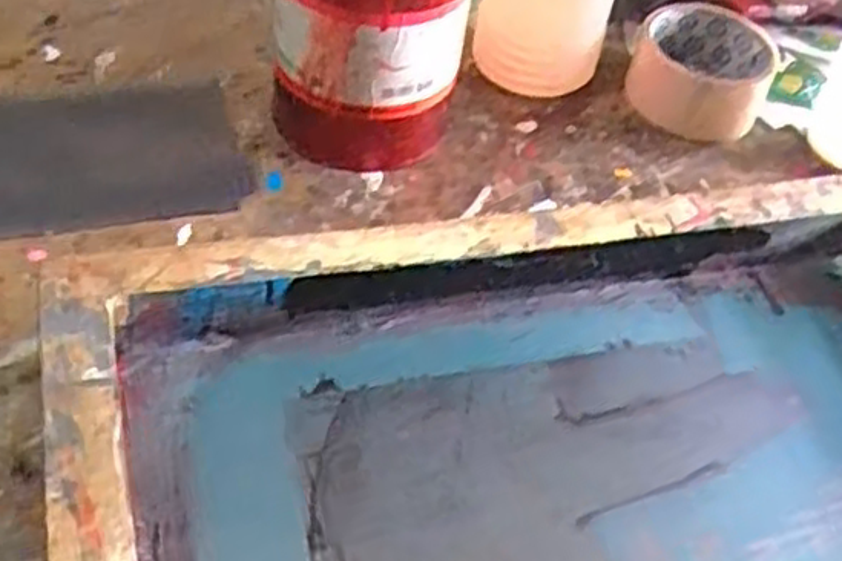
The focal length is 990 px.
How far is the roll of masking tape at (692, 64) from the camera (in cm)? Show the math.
Edges: (626, 73), (776, 72)
Real span ≈ 9.7 cm
Span in pixels = √((776 − 626)² + (73 − 72)²) = 150 px
Distance = focal length × real span ÷ span in pixels = 990 × 9.7 ÷ 150 = 64.0 cm
